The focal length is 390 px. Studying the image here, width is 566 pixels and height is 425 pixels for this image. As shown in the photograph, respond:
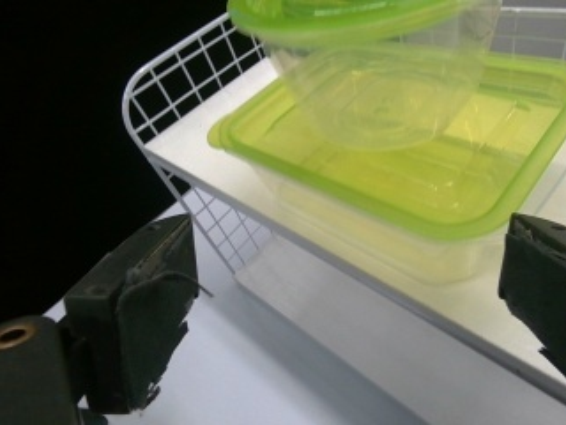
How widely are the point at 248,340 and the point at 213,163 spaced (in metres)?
0.211

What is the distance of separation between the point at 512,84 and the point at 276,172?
4.53 inches

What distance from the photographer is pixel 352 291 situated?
15.10 inches

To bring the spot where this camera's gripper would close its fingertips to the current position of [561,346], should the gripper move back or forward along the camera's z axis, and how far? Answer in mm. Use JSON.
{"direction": "back", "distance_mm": 40}

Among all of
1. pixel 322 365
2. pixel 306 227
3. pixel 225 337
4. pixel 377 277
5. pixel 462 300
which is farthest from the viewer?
pixel 225 337

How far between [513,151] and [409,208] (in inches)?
2.05

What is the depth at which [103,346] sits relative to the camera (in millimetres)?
69

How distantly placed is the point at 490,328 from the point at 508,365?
0.57 inches

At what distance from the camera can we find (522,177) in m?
0.121

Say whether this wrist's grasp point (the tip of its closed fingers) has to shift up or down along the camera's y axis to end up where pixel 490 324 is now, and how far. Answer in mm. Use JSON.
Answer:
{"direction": "down", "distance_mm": 36}

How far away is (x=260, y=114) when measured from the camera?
210mm

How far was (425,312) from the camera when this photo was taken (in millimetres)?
158

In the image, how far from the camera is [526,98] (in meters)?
0.159

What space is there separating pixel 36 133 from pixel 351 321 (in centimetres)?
53.5

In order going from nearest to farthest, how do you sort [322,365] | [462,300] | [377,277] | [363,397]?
[462,300] < [377,277] < [363,397] < [322,365]

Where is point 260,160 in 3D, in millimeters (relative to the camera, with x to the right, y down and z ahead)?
(-10, -24, 177)

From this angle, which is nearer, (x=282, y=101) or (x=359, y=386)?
(x=282, y=101)

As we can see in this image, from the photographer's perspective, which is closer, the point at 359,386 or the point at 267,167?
the point at 267,167

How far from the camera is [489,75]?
0.573 ft

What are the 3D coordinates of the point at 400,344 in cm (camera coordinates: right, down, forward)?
(10.4, 11.6, 33.2)

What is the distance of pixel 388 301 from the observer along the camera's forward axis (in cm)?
36.3

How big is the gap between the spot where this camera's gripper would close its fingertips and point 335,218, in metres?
0.088

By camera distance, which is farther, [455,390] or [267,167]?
[455,390]

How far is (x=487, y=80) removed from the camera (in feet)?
0.577

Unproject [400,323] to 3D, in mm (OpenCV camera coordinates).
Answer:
(108, 101, 344)

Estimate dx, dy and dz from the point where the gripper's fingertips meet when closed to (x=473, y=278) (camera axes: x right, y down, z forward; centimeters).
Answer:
(6.1, 2.1, 4.3)

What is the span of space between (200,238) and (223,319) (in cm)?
14.0
